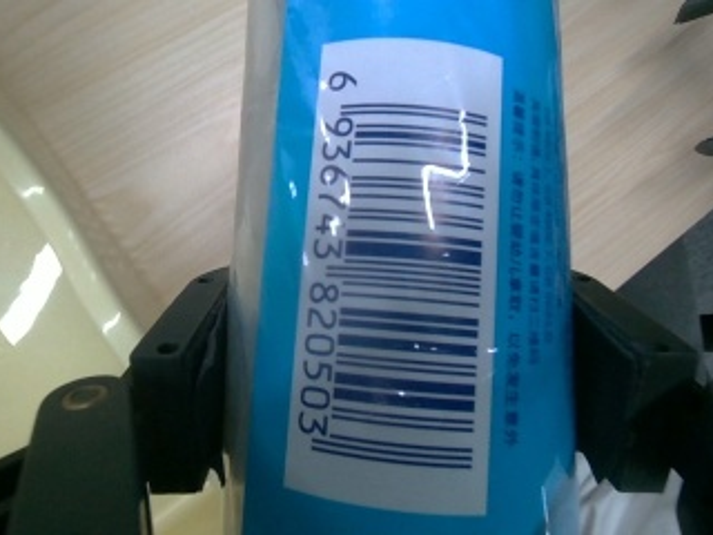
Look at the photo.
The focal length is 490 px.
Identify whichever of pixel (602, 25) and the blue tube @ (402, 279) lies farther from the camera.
pixel (602, 25)

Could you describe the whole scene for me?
A black gripper is holding a blue package with a shiny clear wrapping, its white barcode panel facing the camera. Behind it is a light wood-grain surface, with a glossy pale yellow object on the left. A dark grey area and something whitish show at the right side.

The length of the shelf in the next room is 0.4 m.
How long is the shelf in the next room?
The shelf in the next room is 0.4 m long.

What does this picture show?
It shows a close-up of a blue package with a barcode held between black gripper fingers above a light wood-grain surface.

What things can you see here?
I can see a blue package with a barcode, black gripper fingers, a glossy pale yellow object and a light wood-grain surface.

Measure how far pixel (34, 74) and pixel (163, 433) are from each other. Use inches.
about 11 inches

